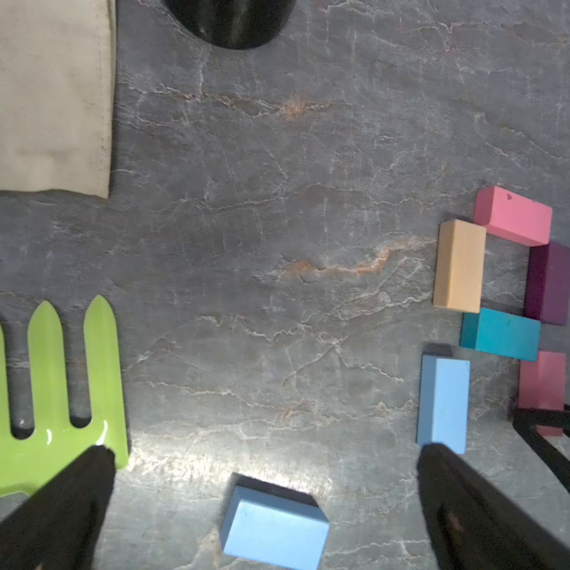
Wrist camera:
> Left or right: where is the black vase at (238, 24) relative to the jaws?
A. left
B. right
A
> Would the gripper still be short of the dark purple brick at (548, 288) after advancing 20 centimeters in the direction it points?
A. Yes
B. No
B
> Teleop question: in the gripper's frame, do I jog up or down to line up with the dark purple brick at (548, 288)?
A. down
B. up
A
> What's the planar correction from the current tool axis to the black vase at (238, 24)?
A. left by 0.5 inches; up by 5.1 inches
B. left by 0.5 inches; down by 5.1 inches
A
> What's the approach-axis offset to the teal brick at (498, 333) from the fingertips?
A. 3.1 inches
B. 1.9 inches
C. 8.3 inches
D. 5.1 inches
D
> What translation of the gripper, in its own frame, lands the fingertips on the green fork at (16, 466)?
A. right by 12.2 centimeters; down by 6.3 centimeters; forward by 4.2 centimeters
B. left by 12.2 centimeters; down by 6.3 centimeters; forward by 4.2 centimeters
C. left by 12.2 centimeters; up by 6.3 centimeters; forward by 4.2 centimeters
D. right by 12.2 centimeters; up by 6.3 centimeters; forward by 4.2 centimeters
B
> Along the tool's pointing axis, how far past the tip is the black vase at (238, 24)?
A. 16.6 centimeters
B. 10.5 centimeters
A
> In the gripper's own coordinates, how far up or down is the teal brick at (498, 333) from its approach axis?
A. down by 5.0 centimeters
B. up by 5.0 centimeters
A
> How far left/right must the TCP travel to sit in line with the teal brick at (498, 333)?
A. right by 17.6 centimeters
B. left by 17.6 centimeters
A
